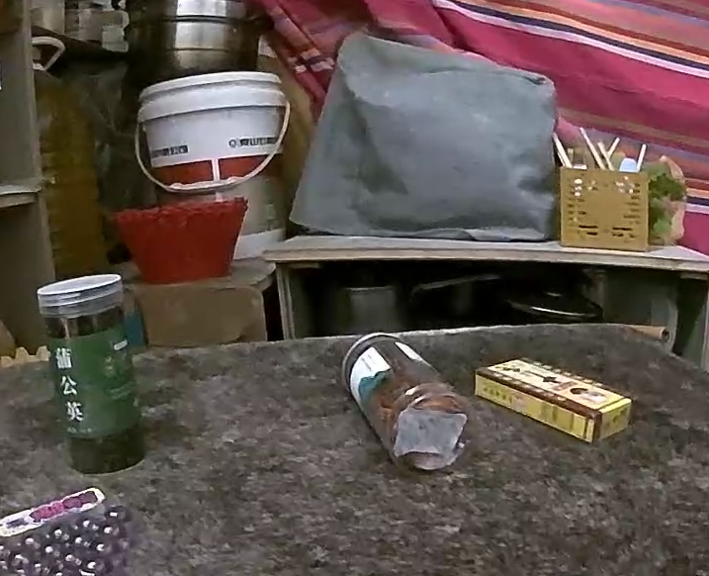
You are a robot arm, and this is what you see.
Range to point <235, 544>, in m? Approx. 0.289 meters.
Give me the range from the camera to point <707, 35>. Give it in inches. Approx. 46.6 inches.
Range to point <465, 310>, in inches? Approx. 47.6 inches.
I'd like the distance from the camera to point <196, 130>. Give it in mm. Approx. 1113 millimeters.
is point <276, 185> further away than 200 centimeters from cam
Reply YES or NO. NO.
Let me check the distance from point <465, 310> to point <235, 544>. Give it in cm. Approx. 96.6 centimeters.
